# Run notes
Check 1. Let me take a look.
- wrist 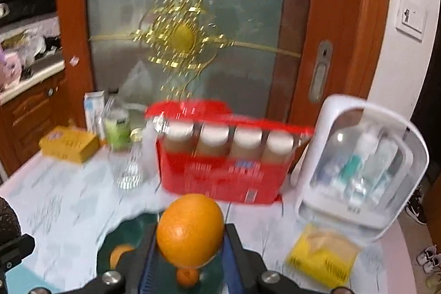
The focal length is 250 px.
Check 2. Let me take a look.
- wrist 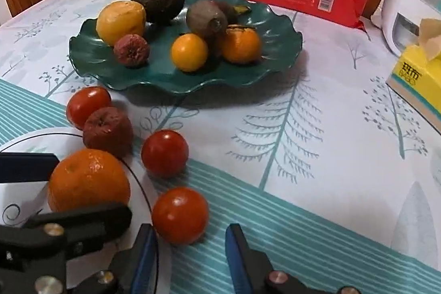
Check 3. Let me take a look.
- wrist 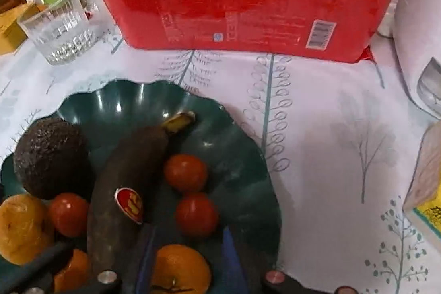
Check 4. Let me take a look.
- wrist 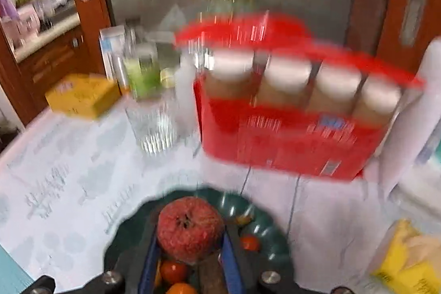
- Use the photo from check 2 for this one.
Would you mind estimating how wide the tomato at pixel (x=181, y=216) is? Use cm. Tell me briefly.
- I'd say 3 cm.
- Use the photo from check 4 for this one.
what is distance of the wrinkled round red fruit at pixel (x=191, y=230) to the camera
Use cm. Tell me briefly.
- Somewhere near 10 cm.
